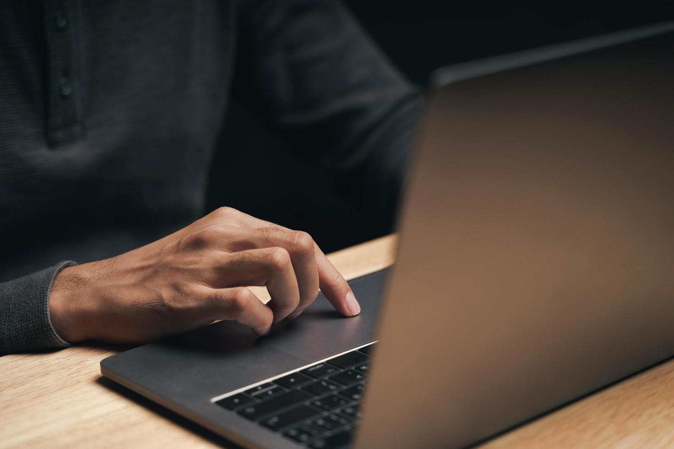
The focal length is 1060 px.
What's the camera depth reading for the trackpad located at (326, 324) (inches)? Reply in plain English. Around 24.6 inches.
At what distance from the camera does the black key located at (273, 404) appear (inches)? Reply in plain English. It's roughly 20.9 inches from the lens.
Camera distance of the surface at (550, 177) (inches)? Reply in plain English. Looks like 18.4 inches.
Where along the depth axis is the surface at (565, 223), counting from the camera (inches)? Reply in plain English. Its depth is about 19.0 inches.
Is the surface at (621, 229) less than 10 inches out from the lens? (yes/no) no
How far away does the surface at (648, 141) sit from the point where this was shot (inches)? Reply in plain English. That's 19.5 inches.
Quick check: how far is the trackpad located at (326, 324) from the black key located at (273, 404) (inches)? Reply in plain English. I get 4.0 inches.
